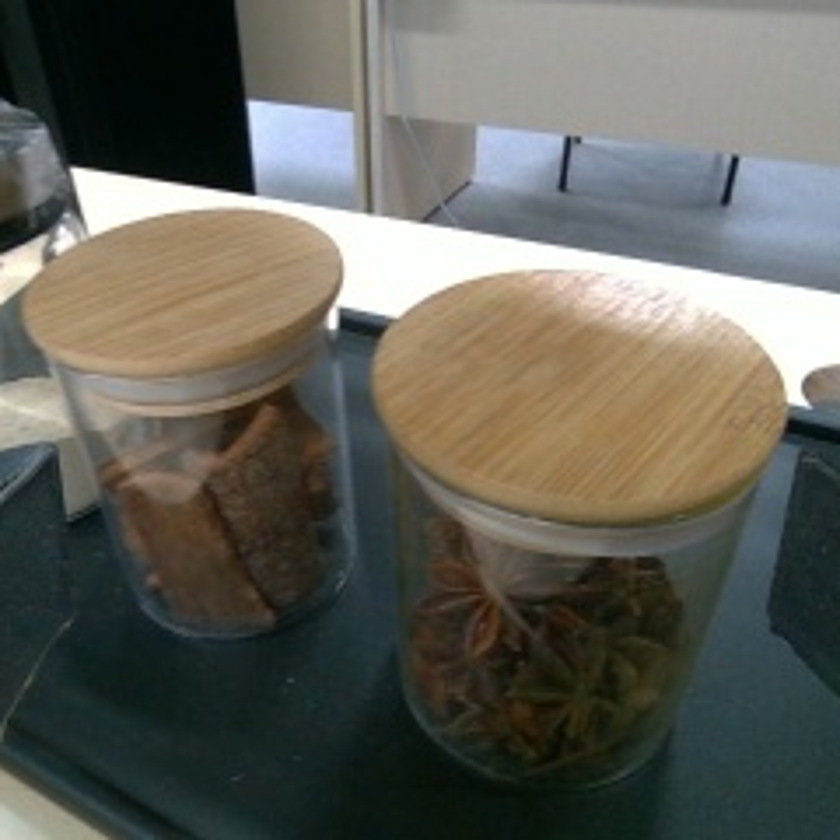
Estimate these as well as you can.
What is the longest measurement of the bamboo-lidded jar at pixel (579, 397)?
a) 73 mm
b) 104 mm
b)

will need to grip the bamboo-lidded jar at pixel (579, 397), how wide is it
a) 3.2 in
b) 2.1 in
b)

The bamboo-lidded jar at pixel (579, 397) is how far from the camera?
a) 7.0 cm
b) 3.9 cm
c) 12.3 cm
c)

